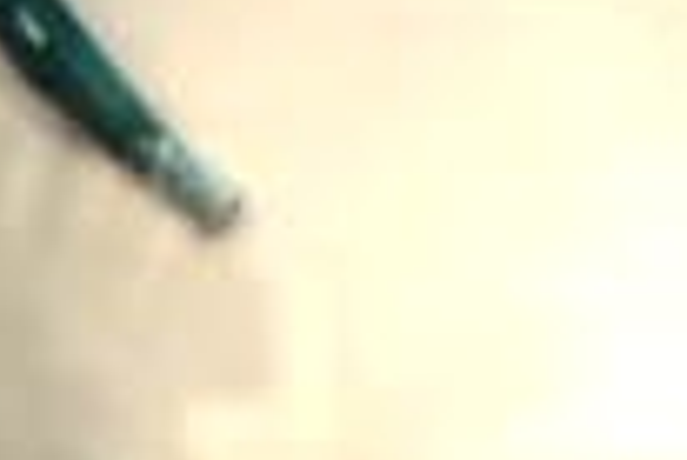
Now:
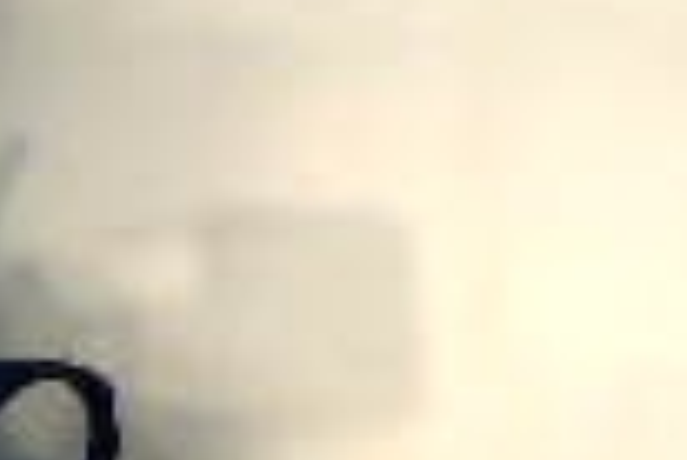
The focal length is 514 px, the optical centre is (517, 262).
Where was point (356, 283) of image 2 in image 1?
[257, 92]
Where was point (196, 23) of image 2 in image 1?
out of view
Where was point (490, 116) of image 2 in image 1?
[335, 27]
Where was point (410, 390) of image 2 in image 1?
[275, 141]
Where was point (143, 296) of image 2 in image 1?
[153, 89]
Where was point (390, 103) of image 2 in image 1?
[286, 17]
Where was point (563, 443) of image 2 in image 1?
[350, 179]
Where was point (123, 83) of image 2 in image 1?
out of view
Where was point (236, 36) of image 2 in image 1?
out of view
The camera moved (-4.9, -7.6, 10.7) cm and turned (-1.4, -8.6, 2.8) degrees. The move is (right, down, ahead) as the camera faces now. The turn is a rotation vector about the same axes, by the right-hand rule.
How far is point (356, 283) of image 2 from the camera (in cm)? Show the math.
Same point in image 1: (257, 92)
Lens distortion: too large to triangulate
Depth by eye ≈ 10.2 cm
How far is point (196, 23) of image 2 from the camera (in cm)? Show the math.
Same point in image 1: out of view, so can't triangulate
Depth by eye ≈ 10.3 cm
